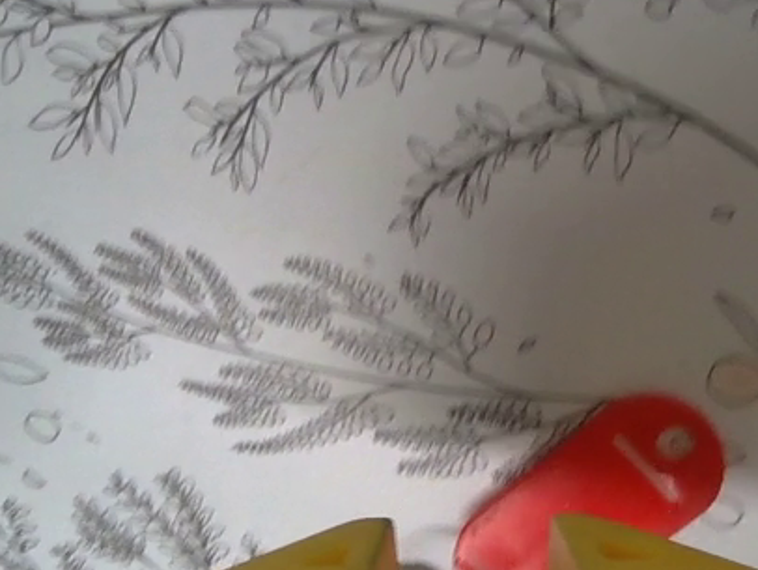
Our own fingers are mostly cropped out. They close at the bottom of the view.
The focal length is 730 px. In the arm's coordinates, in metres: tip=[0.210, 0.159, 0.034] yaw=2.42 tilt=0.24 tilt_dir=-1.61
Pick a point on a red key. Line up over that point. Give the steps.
Red key: pixel (643, 466)
Spot straight below the gripper: (495, 451)
Error right in the picture ≈ 0.023 m
Error up in the picture ≈ 0.000 m
Picture right, in the arm's axes = (cos(yaw), sin(yaw)) = (cos(2.42), sin(2.42)) = (-0.751, 0.661)
Picture up, in the arm's axes = (-sin(yaw), cos(yaw)) = (-0.661, -0.751)
Move = error right * picture right + error up * picture up = 0.023 * (-0.751, 0.661) + 0.000 * (-0.661, -0.751) = (-0.017, 0.015) m
New position = tip + move = (0.210, 0.159) + (-0.017, 0.015) = (0.193, 0.174) m
Length of the move = sqrt((-0.017)^2 + 0.015^2) = 0.023 m
Lined up already (within 0.02 m)? 0.023 >= 0.02, so no
